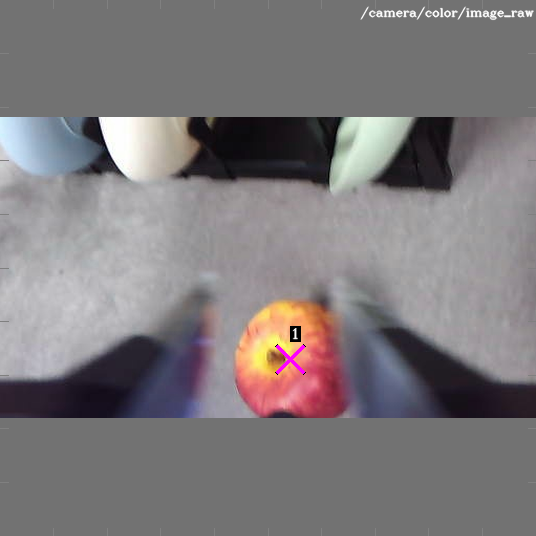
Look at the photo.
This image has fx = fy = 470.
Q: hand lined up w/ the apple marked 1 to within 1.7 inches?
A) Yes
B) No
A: B
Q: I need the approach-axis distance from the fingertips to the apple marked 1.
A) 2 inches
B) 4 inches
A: B
